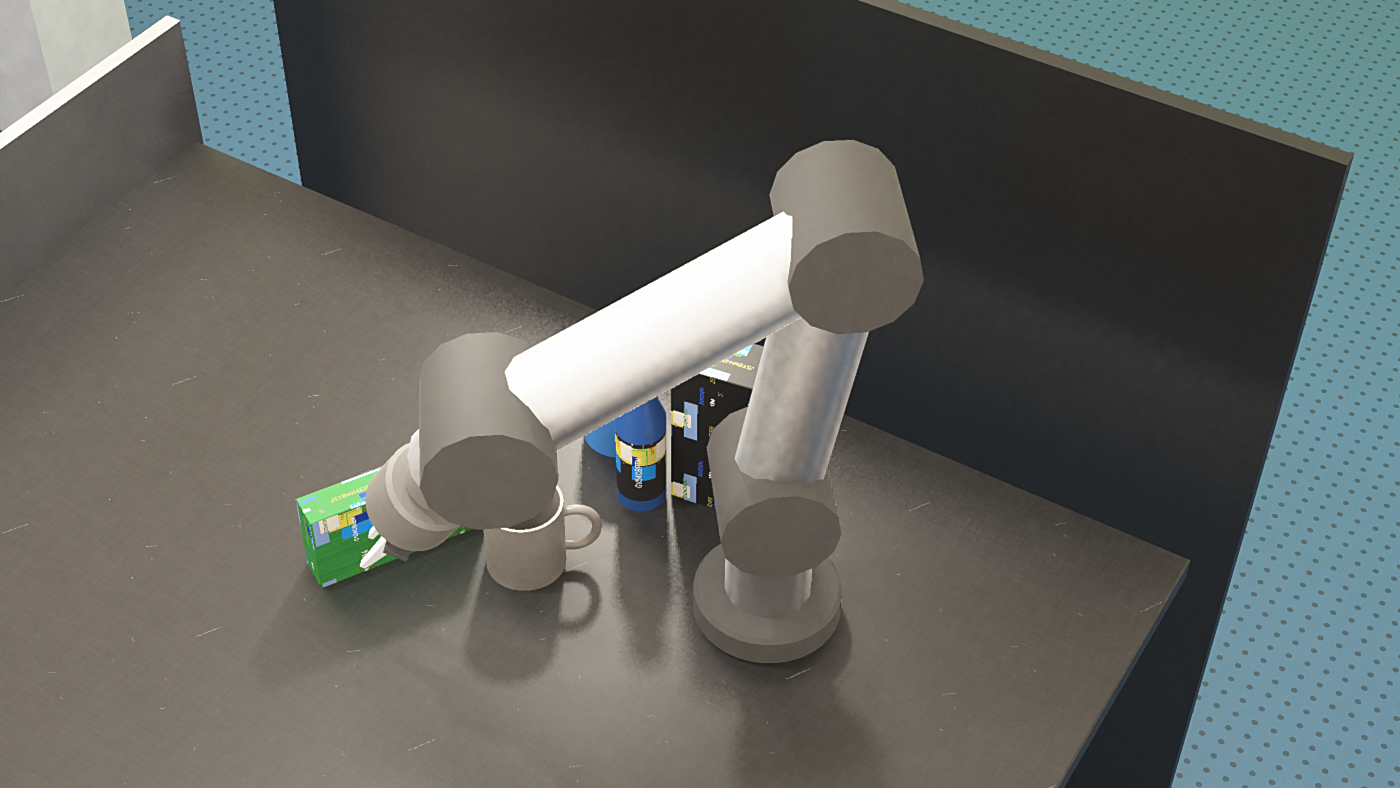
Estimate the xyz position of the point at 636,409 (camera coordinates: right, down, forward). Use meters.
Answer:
(-0.062, 0.015, 2.033)

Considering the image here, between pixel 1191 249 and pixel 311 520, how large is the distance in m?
0.913

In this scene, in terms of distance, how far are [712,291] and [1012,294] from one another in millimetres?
677

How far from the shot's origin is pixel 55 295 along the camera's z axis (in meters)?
2.349

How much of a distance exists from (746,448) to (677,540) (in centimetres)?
27.0

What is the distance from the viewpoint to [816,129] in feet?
7.416

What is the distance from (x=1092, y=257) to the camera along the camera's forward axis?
2163 mm

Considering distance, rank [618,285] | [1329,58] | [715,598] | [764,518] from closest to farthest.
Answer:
[764,518], [715,598], [618,285], [1329,58]

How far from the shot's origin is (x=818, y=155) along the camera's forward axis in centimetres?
170.4

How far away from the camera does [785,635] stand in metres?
1.961

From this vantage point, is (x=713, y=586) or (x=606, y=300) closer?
(x=713, y=586)

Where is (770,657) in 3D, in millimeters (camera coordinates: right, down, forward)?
(67, 250, 1971)

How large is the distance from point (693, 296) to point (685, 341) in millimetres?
37

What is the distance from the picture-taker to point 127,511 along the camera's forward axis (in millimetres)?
2113

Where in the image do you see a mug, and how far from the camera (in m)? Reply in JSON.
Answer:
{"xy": [537, 546], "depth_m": 2.002}

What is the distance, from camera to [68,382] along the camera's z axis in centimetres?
224.8

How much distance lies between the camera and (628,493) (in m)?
2.107

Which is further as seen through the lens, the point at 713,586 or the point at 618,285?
the point at 618,285
